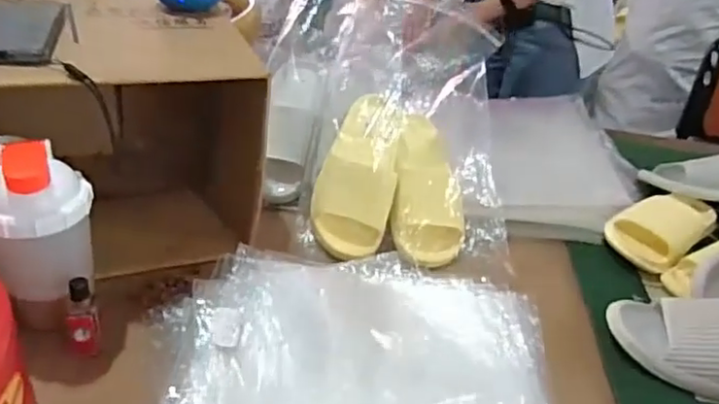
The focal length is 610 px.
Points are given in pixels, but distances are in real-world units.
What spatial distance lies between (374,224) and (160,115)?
363 mm

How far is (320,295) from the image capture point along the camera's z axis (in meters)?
0.645

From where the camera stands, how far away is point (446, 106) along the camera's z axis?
0.960 metres

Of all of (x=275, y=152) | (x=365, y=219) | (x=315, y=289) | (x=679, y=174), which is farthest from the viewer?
(x=679, y=174)

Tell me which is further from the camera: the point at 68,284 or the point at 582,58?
the point at 582,58

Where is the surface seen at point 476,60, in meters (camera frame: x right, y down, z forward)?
(0.185, -0.223, 0.968)

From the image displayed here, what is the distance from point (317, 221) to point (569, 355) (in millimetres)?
349

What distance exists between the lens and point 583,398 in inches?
26.21

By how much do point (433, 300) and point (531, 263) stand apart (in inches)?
8.67

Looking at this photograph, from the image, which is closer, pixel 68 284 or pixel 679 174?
pixel 68 284

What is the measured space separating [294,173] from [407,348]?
379mm

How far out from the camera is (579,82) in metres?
1.531

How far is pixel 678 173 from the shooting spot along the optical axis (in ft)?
3.378

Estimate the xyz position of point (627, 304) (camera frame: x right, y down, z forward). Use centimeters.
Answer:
(32.2, 12.3, 73.9)

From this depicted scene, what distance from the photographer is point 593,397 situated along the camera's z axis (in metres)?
0.665

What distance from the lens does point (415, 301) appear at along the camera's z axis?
0.667 m

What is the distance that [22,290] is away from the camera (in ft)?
1.851

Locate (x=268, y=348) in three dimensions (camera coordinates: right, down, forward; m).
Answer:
(-0.086, 0.138, 0.578)

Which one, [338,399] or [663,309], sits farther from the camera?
[663,309]

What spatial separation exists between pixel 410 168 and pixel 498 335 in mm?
325

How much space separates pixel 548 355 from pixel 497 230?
0.195 m

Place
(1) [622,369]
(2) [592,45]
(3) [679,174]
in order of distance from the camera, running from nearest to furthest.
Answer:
(1) [622,369]
(3) [679,174]
(2) [592,45]

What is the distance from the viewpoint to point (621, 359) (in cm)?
72.1
